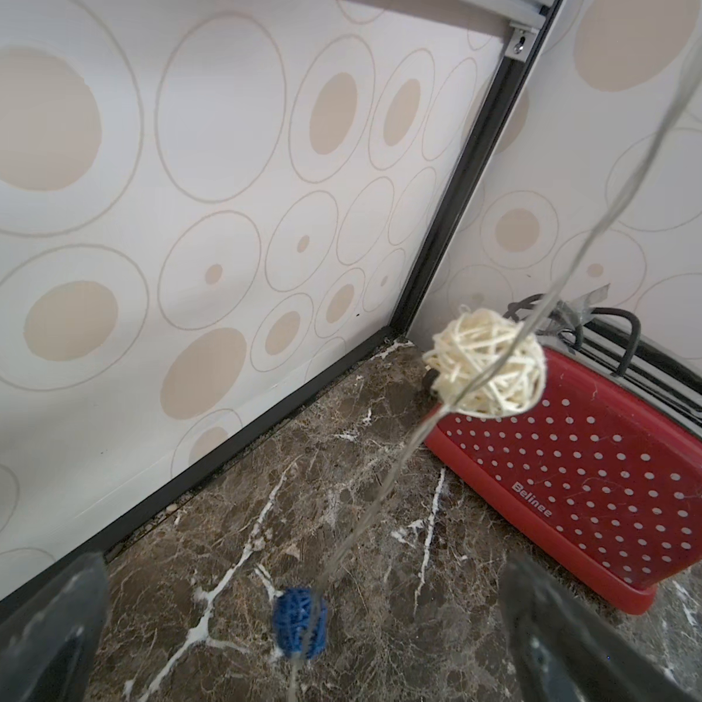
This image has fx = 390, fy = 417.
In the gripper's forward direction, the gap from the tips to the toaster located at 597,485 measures 21.8 cm.
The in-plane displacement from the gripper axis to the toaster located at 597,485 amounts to 28.1 cm to the right and 18.9 cm down.
